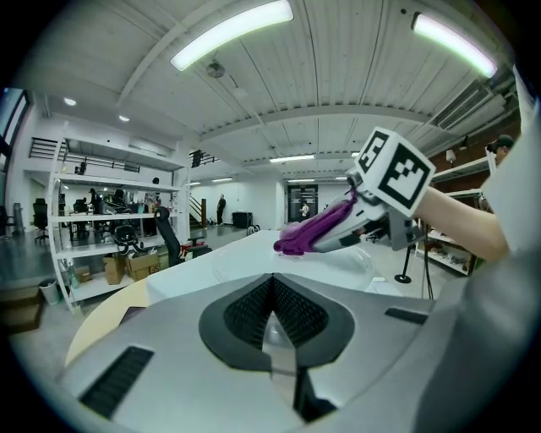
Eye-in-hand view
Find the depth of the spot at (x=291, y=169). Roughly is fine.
approximately 491 centimeters

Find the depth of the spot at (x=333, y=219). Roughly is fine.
approximately 18 centimeters

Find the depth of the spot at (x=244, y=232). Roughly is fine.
approximately 503 centimeters

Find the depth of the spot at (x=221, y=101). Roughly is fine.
approximately 169 centimeters

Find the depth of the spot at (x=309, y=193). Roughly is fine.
approximately 515 centimeters

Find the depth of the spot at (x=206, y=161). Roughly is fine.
approximately 502 centimeters

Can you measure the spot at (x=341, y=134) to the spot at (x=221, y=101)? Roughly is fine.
approximately 271 centimeters

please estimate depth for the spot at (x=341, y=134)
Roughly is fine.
approximately 258 centimeters

